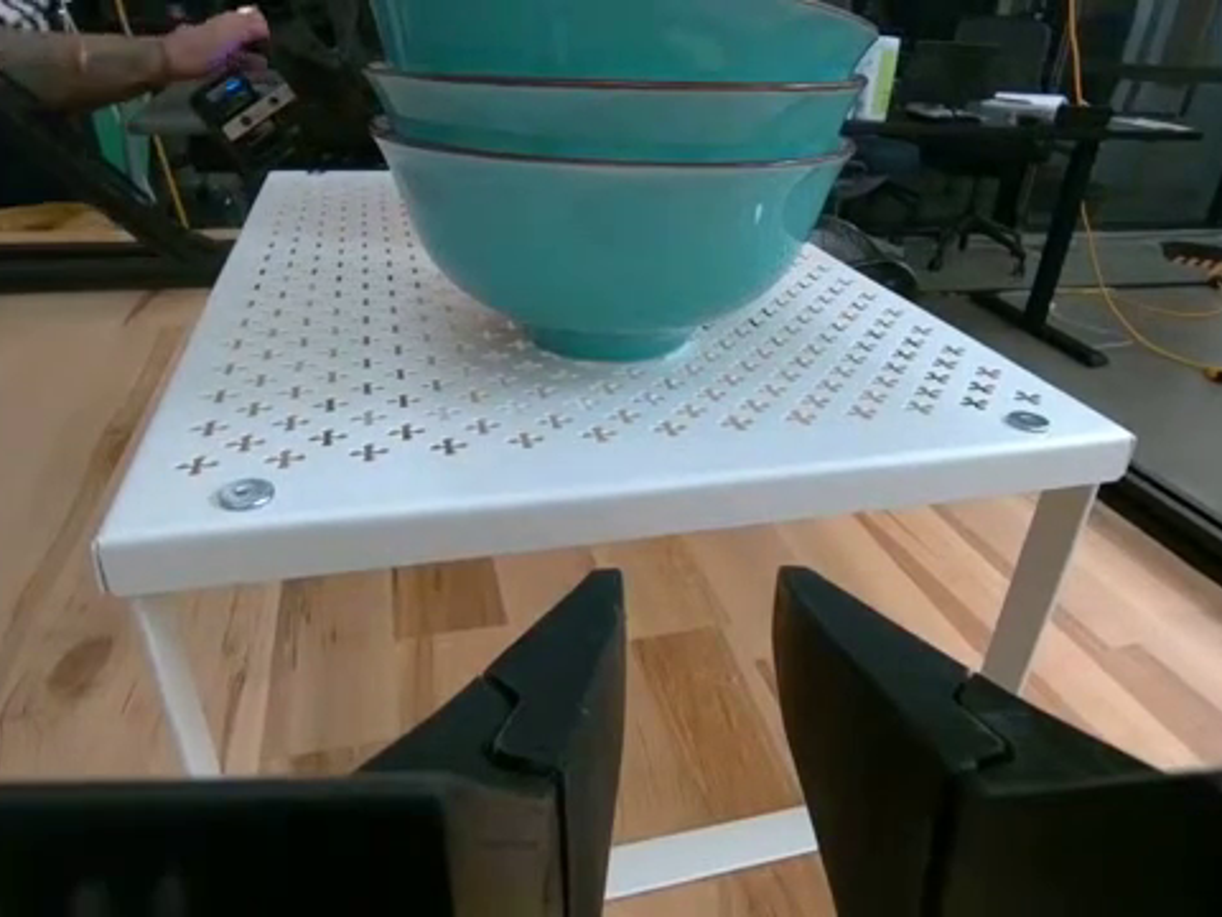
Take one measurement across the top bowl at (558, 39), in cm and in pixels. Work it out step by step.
Actual span ≈ 10.4 cm
Opposite edges: (383, 40), (871, 40)
Apparent span = 871 - 383 = 488 px
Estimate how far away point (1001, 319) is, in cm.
323.9
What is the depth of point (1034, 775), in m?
0.056
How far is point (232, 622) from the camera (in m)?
0.323
